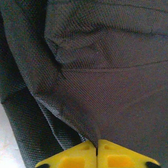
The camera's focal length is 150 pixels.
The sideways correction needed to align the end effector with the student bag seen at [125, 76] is 3 cm to the right.
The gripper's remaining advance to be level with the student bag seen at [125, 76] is 7 cm.
